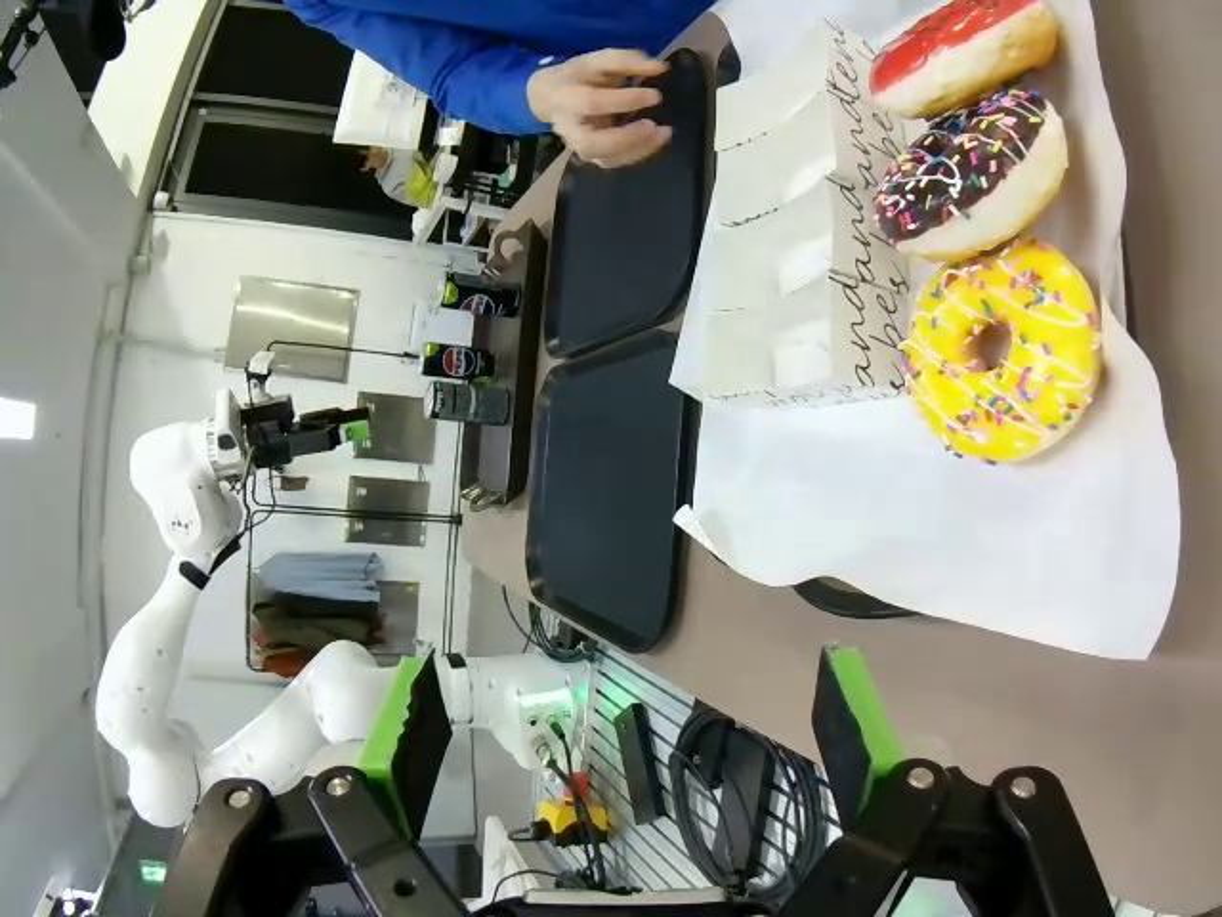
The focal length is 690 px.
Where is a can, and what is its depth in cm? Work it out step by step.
Pixel: (447, 362)
Opposite edges: (422, 359), (492, 365)
Size in pixels = sqrt((492 - 422)**2 + (365 - 359)**2) = 70 px
Actual size ~ 10.8 cm
Distance from the camera = focal length * actual size / size in pixels = 690 * 10.8 / 70 = 106.5 cm
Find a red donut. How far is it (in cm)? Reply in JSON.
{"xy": [969, 46], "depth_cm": 20.5}
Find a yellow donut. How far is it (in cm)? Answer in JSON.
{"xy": [1003, 362], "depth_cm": 23.6}
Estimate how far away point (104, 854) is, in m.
2.79
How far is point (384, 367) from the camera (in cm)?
390.2
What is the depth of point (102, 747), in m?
3.01
